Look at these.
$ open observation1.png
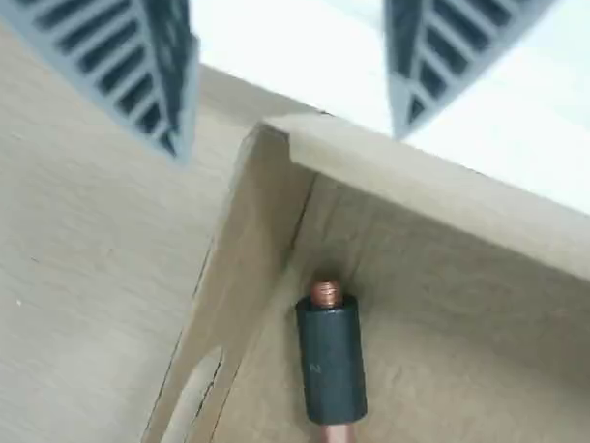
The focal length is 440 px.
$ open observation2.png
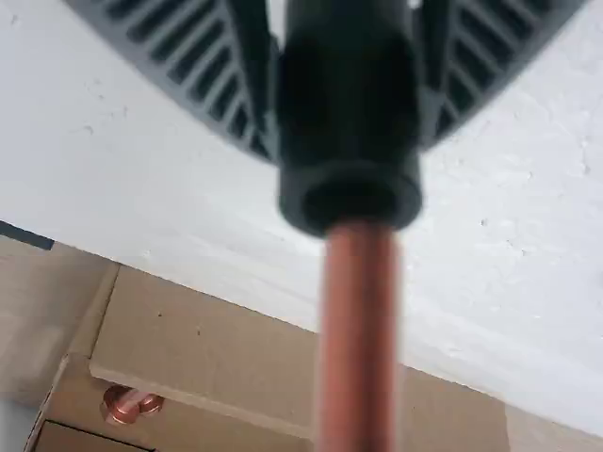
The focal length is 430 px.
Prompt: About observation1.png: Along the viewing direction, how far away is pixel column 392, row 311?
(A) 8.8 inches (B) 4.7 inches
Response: A

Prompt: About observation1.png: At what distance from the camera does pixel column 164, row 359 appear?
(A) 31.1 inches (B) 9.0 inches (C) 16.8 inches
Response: B

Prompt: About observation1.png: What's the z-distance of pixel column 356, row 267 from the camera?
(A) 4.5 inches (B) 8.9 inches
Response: B

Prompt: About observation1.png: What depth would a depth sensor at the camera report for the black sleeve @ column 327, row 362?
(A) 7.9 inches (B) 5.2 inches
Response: A

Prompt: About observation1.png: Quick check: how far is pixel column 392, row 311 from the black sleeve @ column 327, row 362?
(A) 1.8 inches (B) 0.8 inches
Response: A

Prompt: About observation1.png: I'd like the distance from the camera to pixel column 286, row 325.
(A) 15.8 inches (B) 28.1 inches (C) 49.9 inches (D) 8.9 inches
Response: D

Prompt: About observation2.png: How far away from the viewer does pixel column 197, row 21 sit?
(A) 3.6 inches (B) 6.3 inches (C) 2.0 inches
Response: C

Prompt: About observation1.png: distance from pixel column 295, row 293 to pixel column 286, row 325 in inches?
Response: 0.7 inches

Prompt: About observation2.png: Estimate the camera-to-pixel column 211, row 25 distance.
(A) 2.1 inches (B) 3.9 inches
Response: A

